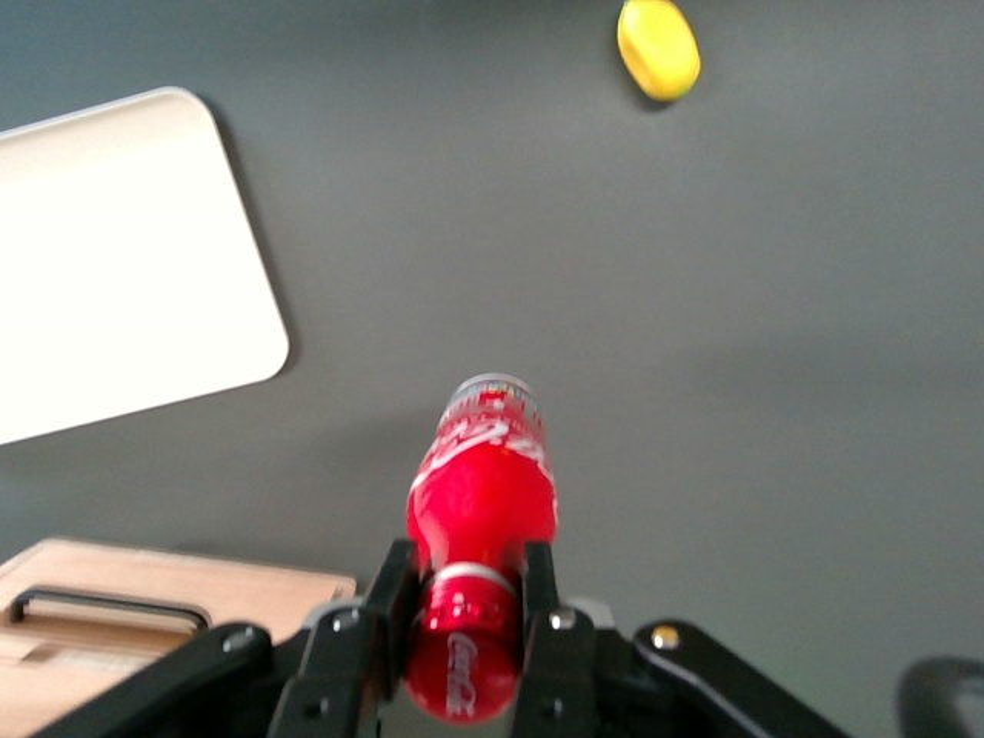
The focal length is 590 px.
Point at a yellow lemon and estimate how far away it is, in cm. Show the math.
Position in the image: (657, 45)
Opposite edges: (624, 62), (691, 32)
Apparent size = sqrt((691 - 624)**2 + (62 - 32)**2) = 73 px
True size ~ 5.7 cm
Depth = focal length * true size / apparent size = 590 * 5.7 / 73 = 46.1 cm
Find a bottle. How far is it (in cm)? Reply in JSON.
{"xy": [483, 498], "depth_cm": 16.1}
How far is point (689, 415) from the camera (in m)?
0.58
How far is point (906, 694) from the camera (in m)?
0.67
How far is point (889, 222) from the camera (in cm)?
53.9
